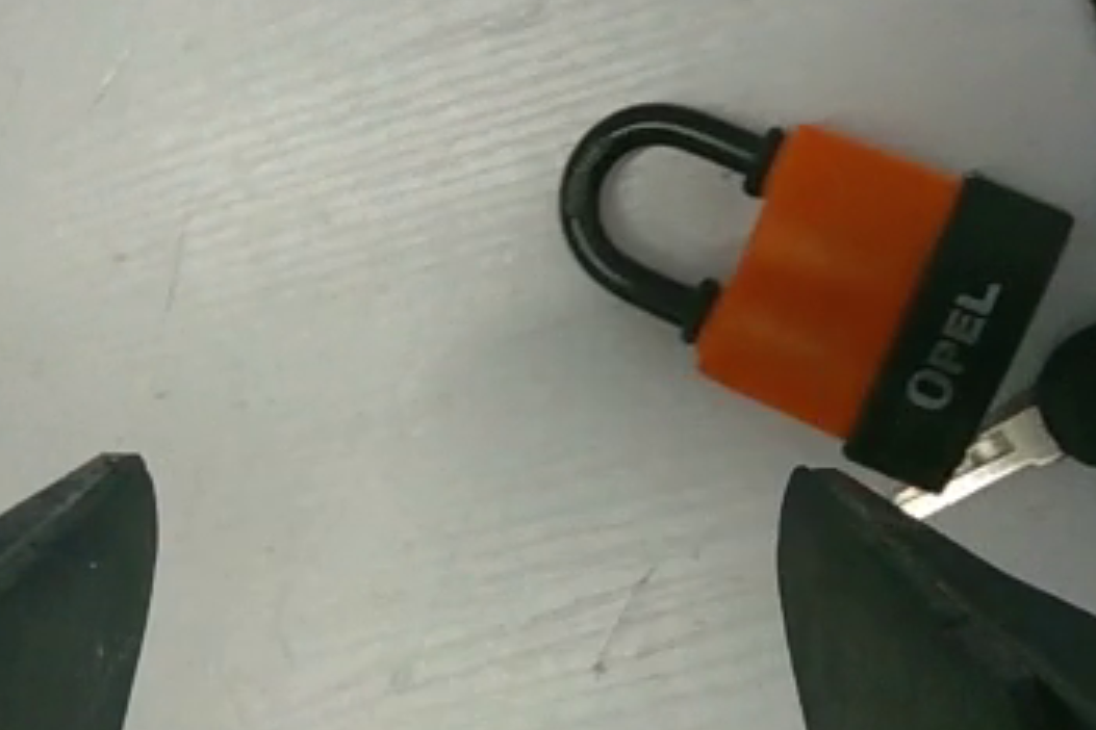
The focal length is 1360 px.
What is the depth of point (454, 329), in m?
0.233
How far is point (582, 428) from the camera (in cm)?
23.1
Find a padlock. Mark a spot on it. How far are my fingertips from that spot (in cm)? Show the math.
Where the fingertips would meet: at (462, 488), depth ≈ 14.9 cm
Padlock: at (863, 322), depth ≈ 19.8 cm
Ahead = object depth - fingertip depth = 19.8 - 14.9 = 4.9 cm
Right of the fingertips ≈ 5.8 cm
Down from the fingertips ≈ -1.8 cm
Straight-line distance = √(ahead² + right² + down²) = √(4.9² + 5.8² + (-1.8)²) = 7.8 cm
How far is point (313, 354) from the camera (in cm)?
23.9
